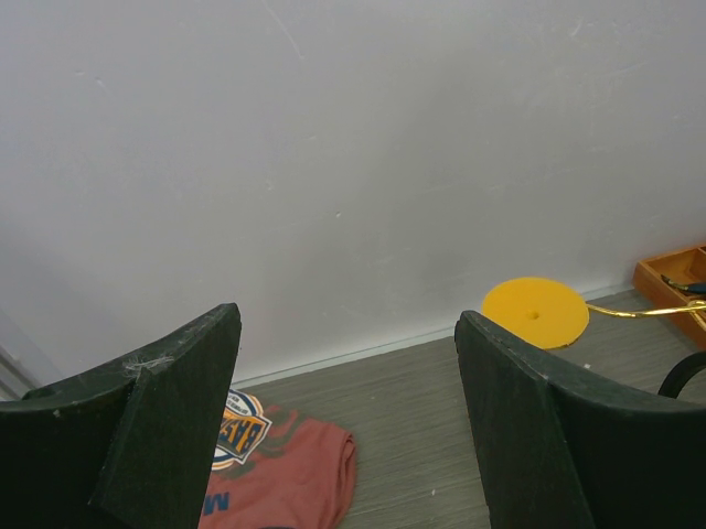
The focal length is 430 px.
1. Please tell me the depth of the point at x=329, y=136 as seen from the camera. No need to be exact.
The depth is 47 centimeters.
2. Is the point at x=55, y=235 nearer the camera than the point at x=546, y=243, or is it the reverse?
Closer: the point at x=55, y=235
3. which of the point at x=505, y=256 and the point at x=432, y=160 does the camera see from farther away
Probably the point at x=505, y=256.
